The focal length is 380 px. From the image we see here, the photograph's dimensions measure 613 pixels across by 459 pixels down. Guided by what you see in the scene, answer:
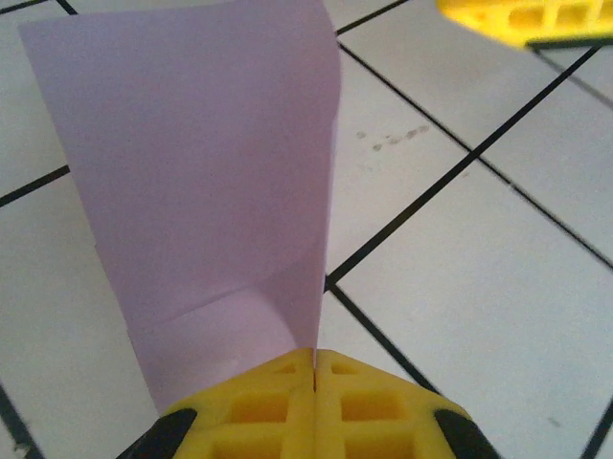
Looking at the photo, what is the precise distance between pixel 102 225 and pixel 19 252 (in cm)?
2.8

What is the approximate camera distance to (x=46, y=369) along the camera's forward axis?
0.376 ft

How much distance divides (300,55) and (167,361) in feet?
0.52

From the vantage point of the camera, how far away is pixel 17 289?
12.4 centimetres

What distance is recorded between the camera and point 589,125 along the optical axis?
0.666 feet

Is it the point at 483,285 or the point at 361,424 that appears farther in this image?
the point at 483,285

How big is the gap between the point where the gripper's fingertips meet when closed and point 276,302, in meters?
0.04

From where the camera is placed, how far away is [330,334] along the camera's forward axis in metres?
0.13

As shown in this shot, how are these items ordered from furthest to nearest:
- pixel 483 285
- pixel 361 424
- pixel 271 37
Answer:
1. pixel 271 37
2. pixel 483 285
3. pixel 361 424

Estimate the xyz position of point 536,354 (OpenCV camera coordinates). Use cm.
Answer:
(8.6, 4.5, 13.9)

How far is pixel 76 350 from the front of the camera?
0.388 feet

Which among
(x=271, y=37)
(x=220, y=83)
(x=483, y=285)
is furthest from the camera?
(x=271, y=37)

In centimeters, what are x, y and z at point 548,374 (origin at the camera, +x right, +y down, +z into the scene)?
(8.8, 5.2, 13.6)

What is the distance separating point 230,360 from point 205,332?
0.041 feet

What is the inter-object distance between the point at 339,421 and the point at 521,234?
13.8 cm

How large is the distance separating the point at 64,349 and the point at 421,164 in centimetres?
15.6

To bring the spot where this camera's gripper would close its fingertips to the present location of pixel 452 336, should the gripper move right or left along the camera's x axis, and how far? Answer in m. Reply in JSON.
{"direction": "right", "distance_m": 0.052}

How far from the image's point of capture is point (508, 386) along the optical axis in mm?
132

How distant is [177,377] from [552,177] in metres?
0.19

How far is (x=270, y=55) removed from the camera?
7.46 inches

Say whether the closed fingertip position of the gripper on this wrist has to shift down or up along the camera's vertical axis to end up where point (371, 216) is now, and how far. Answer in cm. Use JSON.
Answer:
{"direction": "up", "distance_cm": 4.0}

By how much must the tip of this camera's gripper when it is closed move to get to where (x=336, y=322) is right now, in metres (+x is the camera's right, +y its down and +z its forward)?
(0.010, -0.002, 0.040)

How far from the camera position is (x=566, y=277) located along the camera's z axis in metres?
0.16

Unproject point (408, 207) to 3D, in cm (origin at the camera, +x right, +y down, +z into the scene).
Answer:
(4.4, -1.0, 16.1)

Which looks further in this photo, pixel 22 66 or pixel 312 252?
pixel 22 66

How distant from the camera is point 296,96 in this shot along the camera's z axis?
180mm

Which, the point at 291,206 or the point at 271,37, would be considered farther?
the point at 271,37
